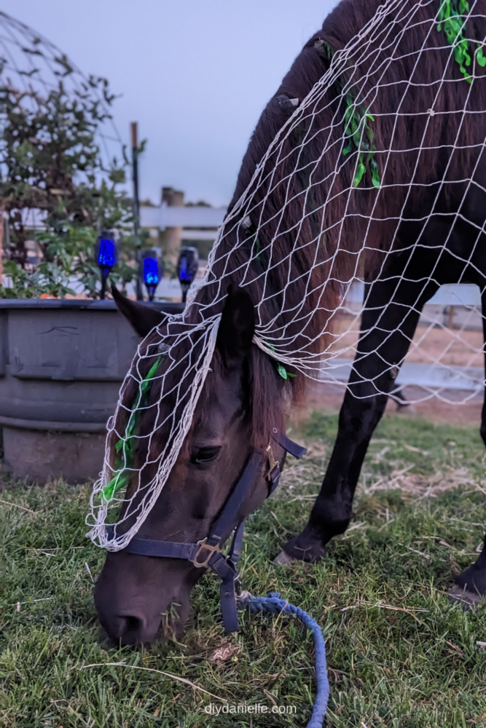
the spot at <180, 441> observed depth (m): 1.335
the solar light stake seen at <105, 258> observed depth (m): 2.186
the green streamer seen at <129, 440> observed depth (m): 1.386
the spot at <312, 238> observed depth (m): 1.502
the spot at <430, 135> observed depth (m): 1.622
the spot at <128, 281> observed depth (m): 2.904
